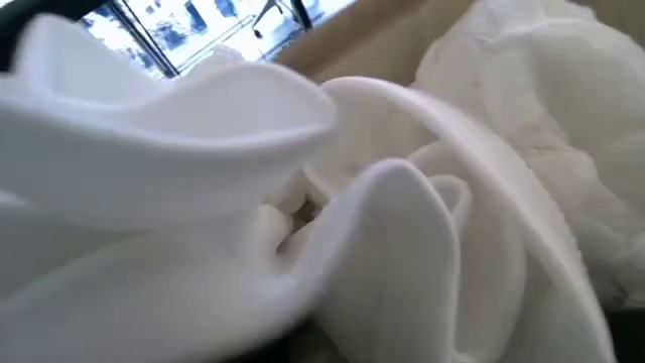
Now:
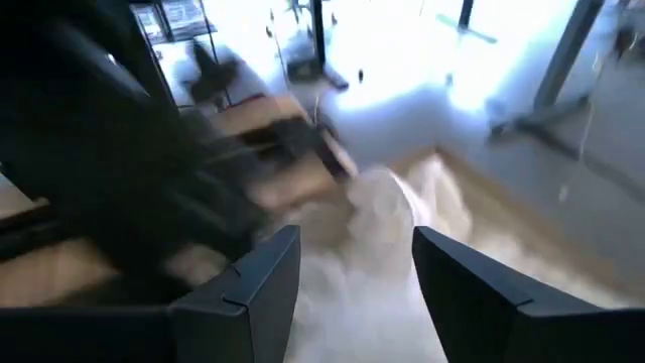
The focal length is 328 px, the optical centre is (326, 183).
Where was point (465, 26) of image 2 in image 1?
out of view
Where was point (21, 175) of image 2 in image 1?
moved
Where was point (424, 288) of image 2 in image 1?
on the gripper
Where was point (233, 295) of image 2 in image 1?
on the gripper
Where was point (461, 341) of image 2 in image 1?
on the gripper
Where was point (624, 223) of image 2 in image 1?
out of view
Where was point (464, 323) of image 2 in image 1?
on the gripper
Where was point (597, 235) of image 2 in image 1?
out of view
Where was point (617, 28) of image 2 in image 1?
out of view
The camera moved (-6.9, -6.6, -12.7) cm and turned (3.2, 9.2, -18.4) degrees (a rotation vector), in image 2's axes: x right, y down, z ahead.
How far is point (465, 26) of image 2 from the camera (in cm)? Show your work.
Same point in image 1: out of view, so can't triangulate
Depth by eye ≈ 272.3 cm
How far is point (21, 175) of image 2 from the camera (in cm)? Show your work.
Same point in image 1: it moved, so can't triangulate
Depth by eye ≈ 11.0 cm
